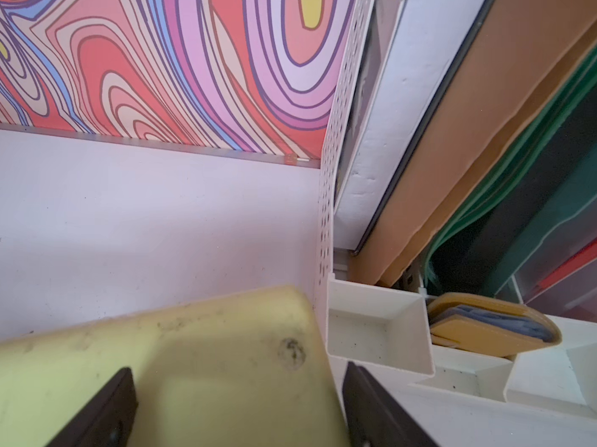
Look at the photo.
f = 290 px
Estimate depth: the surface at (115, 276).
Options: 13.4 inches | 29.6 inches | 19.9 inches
13.4 inches
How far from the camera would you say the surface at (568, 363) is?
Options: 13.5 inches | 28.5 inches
13.5 inches
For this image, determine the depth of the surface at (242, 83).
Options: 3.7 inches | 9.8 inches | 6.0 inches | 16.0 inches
16.0 inches
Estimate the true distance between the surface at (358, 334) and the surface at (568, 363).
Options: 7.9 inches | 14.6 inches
7.9 inches
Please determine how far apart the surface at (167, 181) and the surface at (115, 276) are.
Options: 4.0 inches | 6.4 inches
6.4 inches
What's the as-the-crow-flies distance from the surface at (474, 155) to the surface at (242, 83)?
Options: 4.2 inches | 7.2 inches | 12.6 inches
12.6 inches
